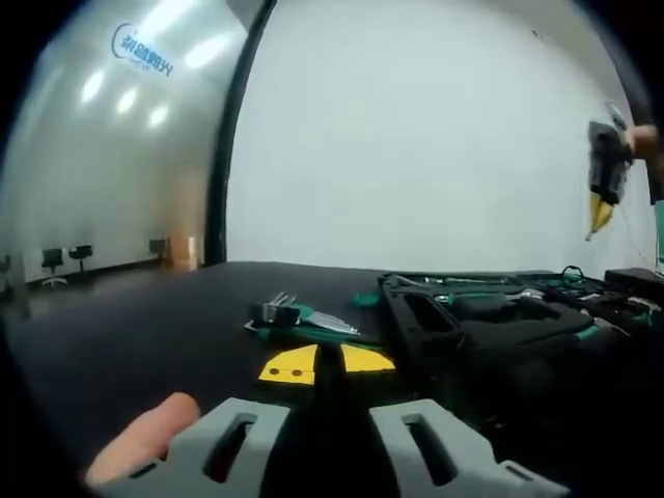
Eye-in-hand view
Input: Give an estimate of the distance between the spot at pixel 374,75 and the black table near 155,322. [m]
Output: Looks like 0.851 m.
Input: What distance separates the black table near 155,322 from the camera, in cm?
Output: About 17.7 cm.
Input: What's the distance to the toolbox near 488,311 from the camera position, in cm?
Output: Roughly 18.5 cm.
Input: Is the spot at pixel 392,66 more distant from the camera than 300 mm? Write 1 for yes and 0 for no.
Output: 1
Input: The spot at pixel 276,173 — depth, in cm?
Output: That's 63.2 cm.
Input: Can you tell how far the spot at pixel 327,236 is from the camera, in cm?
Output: About 63.5 cm.
